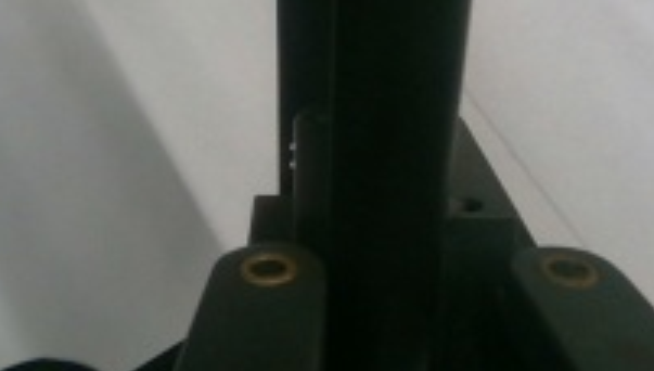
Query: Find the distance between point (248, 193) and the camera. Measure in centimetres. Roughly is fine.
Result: approximately 20cm
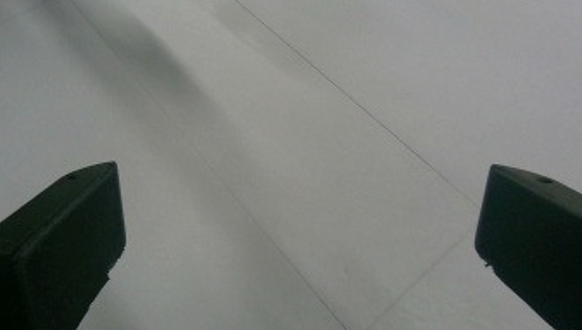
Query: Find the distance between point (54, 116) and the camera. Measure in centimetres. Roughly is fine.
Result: approximately 22cm
